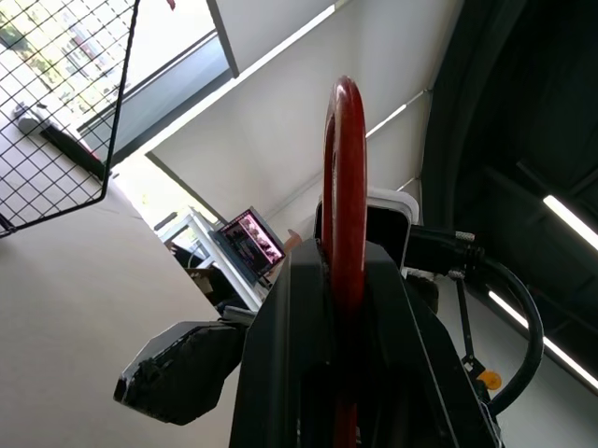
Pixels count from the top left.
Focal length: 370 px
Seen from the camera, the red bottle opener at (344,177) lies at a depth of 6.7 centimetres.
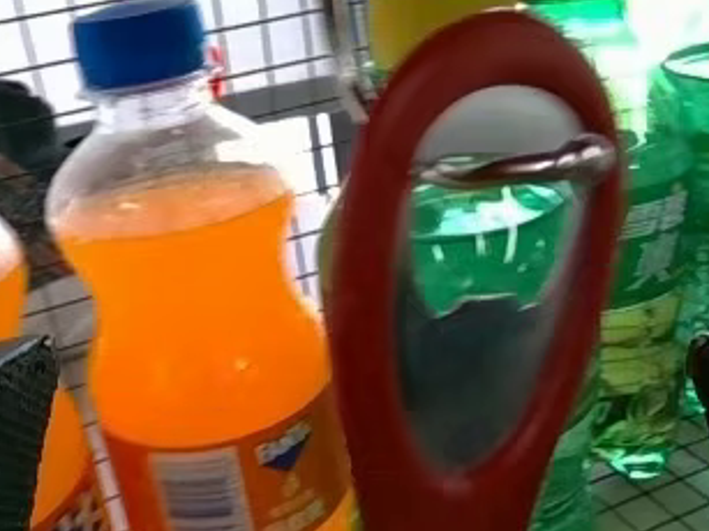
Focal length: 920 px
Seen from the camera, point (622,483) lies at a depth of 29.4 centimetres.
